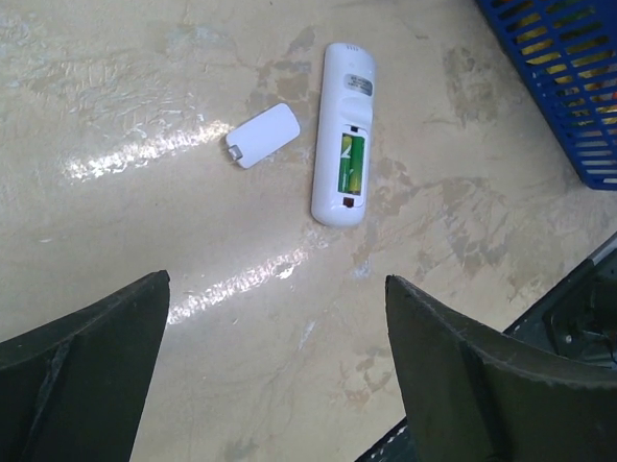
**Question:** To drag a selection box from the center of the remote to the center of the green batteries in top-origin pixel coordinates, would the y displacement be positive or negative?
A: positive
B: negative
**Answer:** A: positive

**Question:** To group a napkin with the blue basket at (568, 97), which side of the photo, left or right, should it be placed on?
A: left
B: right
**Answer:** B: right

**Question:** If a banner gradually covered the image from the top down, which of the green batteries or the remote would be hidden first?
A: the remote
B: the green batteries
**Answer:** A: the remote

**Question:** Should someone push the green batteries rightward, as the camera sees it, to bring it within the gripper's reach?
A: no
B: yes
**Answer:** A: no

